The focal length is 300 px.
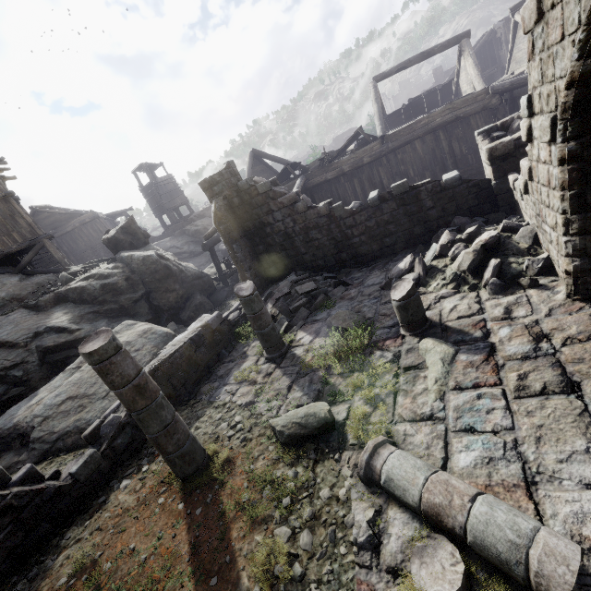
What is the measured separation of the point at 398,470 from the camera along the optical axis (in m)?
3.78

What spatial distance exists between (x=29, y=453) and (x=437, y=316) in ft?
36.3

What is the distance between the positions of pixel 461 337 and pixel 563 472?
9.13ft

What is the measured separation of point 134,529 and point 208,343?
5206 millimetres

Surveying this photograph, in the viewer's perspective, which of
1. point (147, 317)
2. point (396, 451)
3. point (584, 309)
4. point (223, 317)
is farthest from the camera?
point (147, 317)

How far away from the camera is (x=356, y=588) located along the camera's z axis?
10.6 ft

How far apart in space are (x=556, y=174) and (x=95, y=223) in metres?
39.0

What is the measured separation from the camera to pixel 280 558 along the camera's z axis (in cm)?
365

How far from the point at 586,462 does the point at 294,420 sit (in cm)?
385

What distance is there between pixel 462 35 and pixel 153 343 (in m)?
21.0

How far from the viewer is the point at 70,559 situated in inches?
190

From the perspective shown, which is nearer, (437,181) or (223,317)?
(437,181)

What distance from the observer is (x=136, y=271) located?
15414 mm

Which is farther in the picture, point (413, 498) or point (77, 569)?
point (77, 569)

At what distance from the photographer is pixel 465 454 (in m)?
3.89

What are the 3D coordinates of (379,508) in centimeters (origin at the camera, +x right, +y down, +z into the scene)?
(110, 276, 383)

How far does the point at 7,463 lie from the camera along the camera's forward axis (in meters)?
7.81

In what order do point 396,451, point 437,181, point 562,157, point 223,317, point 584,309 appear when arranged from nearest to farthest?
point 396,451
point 562,157
point 584,309
point 437,181
point 223,317

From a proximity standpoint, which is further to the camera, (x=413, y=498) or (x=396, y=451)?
(x=396, y=451)

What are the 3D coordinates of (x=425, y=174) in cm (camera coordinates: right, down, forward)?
(659, -612, 1500)

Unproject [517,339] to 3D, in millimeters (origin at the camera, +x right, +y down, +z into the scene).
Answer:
(3878, 766, 5160)

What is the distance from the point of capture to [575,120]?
3977mm

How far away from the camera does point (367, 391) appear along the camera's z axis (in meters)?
5.64
